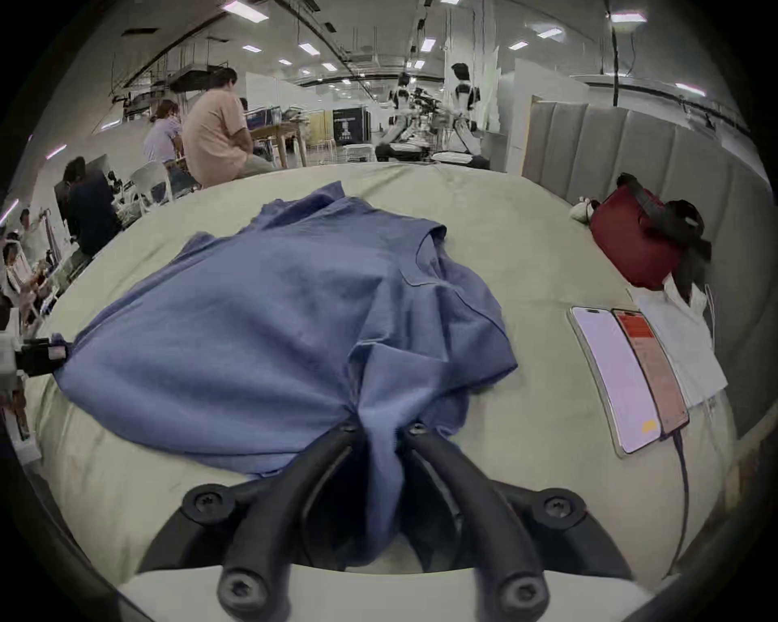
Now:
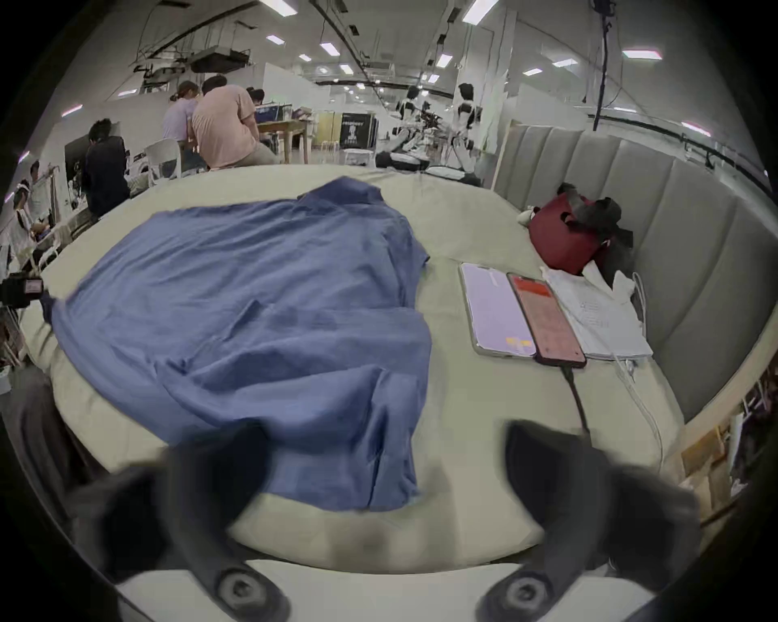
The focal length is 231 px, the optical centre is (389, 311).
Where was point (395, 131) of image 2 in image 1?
[392, 121]
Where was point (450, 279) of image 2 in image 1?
[571, 343]
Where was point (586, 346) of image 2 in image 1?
[687, 397]
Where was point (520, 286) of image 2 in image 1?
[629, 330]
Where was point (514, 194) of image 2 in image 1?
[550, 178]
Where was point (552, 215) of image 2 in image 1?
[619, 215]
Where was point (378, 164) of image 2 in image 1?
[379, 157]
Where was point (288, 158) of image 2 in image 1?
[285, 163]
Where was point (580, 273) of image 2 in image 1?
[660, 289]
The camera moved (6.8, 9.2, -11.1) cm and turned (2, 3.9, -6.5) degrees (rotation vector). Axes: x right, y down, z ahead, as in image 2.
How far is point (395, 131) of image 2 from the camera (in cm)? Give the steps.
Match in image 1: (392, 121)
Lens distortion: too large to triangulate
Depth ≈ 293.3 cm
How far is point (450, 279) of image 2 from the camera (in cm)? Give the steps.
Match in image 1: (571, 343)
Lens distortion: too large to triangulate
Depth ≈ 28.2 cm
